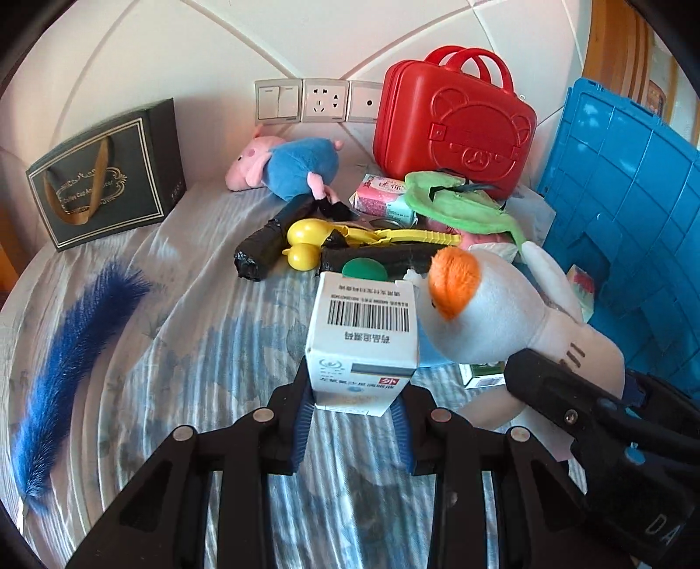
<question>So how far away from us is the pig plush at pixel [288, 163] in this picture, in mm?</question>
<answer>322 millimetres</answer>
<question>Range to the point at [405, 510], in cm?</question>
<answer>14.4 centimetres</answer>
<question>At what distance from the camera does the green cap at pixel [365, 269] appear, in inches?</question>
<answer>9.4 inches</answer>
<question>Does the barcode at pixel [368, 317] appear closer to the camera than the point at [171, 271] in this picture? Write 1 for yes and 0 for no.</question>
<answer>1</answer>
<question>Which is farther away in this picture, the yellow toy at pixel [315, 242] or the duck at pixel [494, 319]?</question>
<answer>the yellow toy</answer>
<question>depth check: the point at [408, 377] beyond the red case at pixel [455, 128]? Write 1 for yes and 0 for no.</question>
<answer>0</answer>
